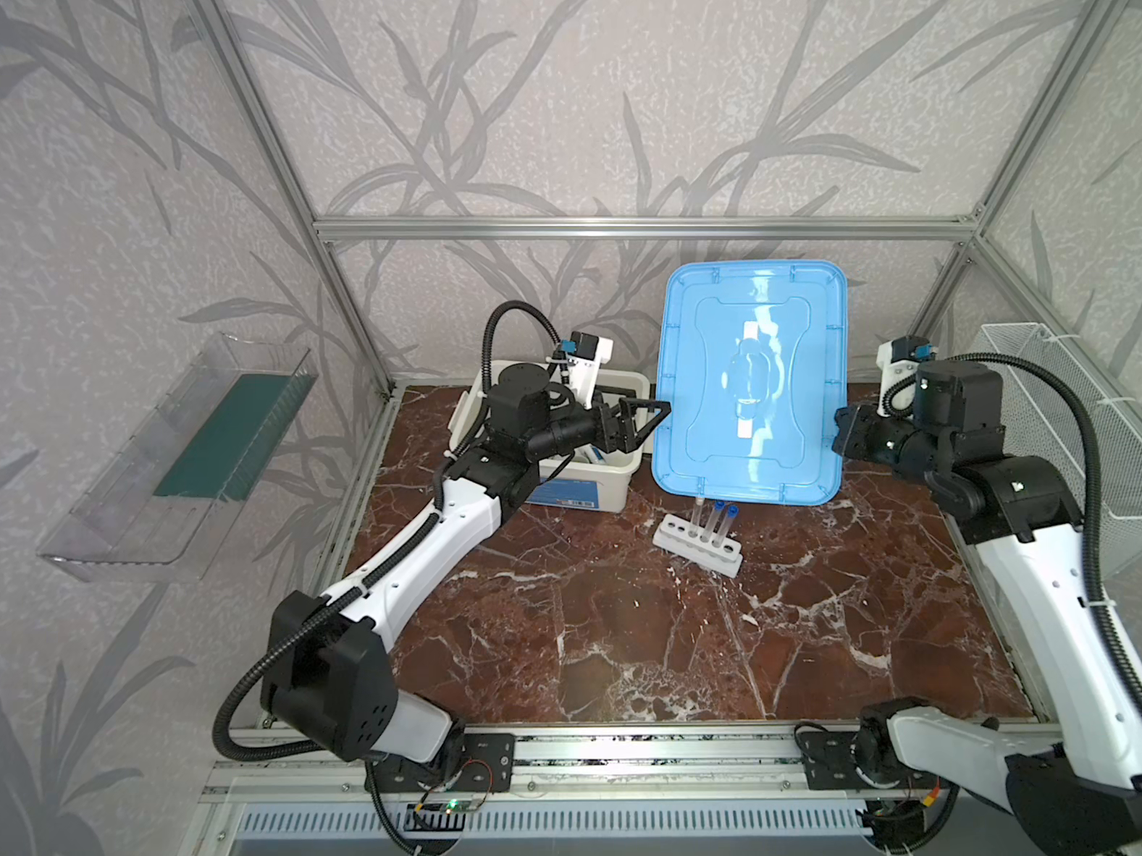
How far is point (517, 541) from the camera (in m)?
0.99
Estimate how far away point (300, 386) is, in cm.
76.0
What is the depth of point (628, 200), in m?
0.96
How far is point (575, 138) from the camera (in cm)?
87.6
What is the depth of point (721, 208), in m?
0.97
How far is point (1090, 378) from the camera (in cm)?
73.2
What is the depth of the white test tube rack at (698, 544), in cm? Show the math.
True size ≈ 16.5 cm
Endpoints: (654, 525), (743, 562)
Size in the image = √((743 − 654)² + (562 − 525)²) = 96 px
Focal length ≈ 530 px
Depth = focal length × true size / size in the image = 530 × 16.5 / 96 = 91.1 cm
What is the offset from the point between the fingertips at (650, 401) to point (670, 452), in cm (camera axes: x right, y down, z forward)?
2.9, 7.1, 1.8
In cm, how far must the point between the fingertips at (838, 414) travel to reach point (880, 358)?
10.7
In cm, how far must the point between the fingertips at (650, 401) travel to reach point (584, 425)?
11.4
